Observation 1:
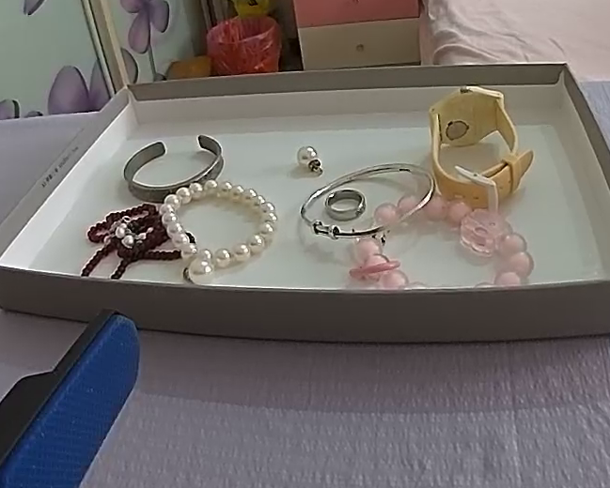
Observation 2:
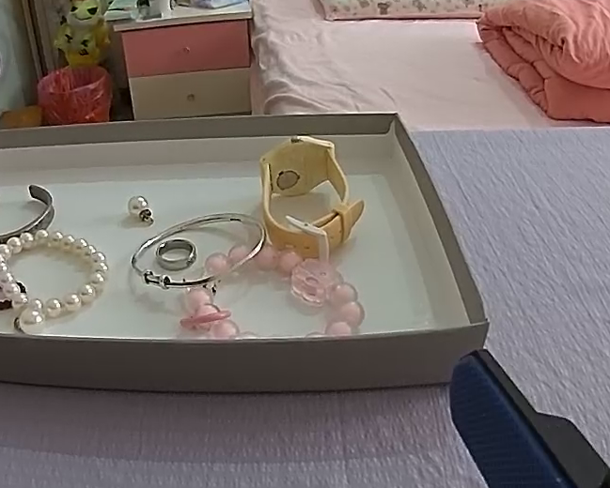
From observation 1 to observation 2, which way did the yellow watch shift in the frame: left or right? left
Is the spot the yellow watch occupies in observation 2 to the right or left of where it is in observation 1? left
